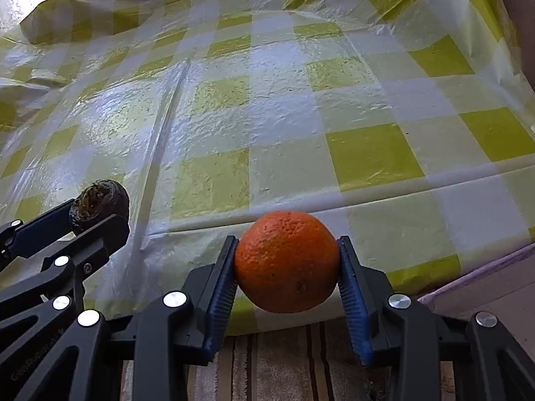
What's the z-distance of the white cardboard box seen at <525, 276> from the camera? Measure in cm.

approximately 14.5 cm

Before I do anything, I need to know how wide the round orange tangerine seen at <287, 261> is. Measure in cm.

approximately 3.9 cm

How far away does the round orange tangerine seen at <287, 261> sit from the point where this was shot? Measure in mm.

approximately 97 mm

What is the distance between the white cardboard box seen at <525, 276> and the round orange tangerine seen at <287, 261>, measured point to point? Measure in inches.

approximately 6.9 in

